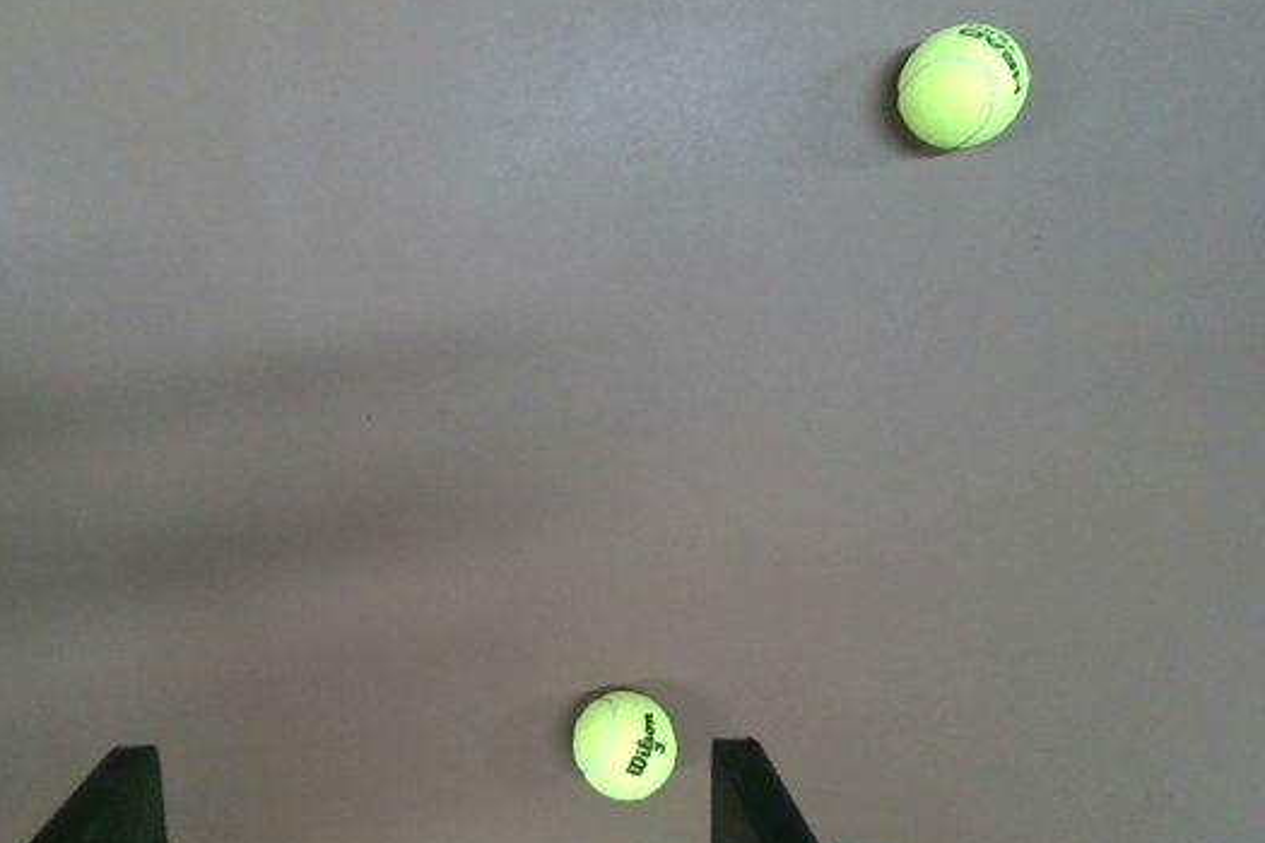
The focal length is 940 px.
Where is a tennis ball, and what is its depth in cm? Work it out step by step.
Location: (962, 85)
Edges: (965, 25), (965, 145)
Apparent size = 145 - 25 = 120 px
True size ≈ 6.4 cm
Distance from the camera = focal length * true size / apparent size = 940 * 6.4 / 120 = 50.1 cm
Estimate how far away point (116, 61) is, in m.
0.557
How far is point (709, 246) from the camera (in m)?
0.579
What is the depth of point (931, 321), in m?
0.588
